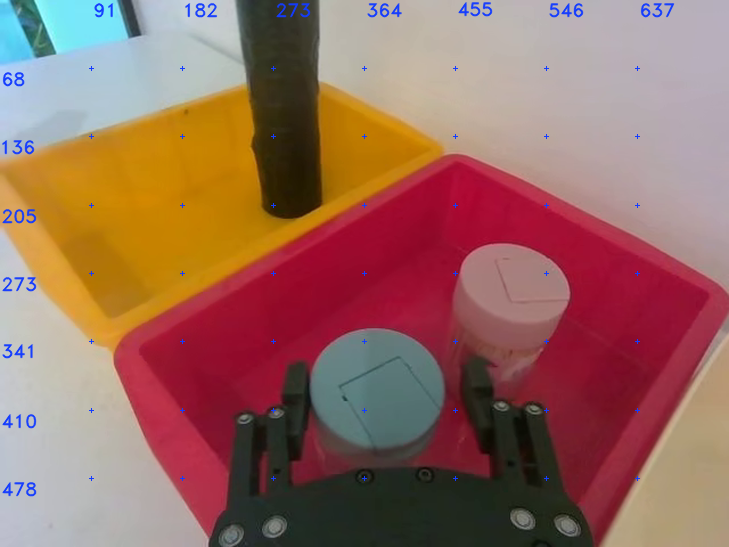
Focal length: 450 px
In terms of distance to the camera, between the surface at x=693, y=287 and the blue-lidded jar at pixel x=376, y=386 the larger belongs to the surface at x=693, y=287.
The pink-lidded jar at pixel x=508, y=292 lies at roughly 0.20 m from the camera.
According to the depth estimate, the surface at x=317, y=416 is 0.17 m from the camera.
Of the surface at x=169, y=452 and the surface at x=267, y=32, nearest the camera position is the surface at x=169, y=452.
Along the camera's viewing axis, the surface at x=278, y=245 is 0.24 m out.
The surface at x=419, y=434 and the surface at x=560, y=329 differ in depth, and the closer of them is the surface at x=419, y=434.
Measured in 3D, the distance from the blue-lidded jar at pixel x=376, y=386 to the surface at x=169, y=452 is 0.08 m.
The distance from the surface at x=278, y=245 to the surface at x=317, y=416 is 0.10 m.
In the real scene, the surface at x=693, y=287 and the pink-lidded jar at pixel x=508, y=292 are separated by 0.11 m, point to point.
